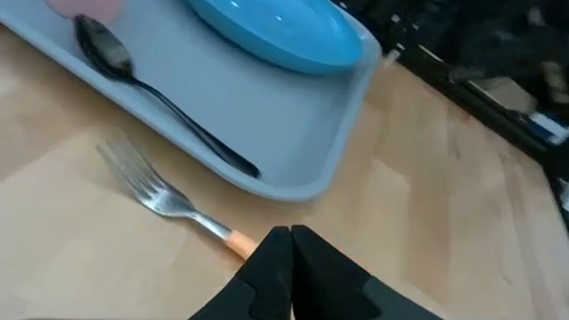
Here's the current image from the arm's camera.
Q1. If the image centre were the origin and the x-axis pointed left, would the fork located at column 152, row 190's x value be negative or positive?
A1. Positive

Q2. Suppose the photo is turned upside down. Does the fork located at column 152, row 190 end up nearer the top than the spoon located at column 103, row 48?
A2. Yes

